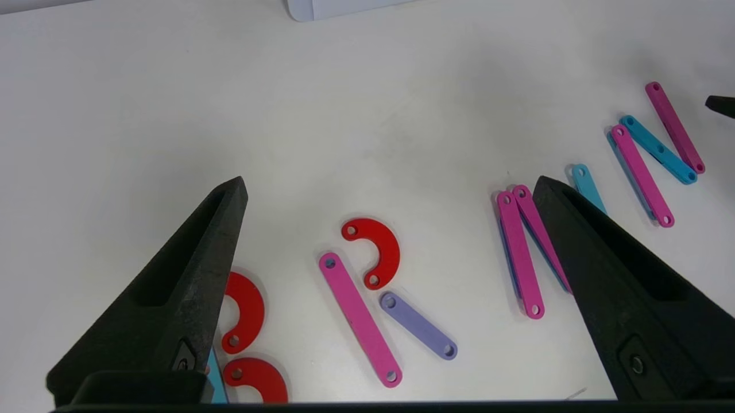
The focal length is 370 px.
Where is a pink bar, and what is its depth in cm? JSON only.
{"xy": [371, 340], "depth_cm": 32.6}
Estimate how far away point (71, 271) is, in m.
0.304
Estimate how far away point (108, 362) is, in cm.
6.5
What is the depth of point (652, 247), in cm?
41.6
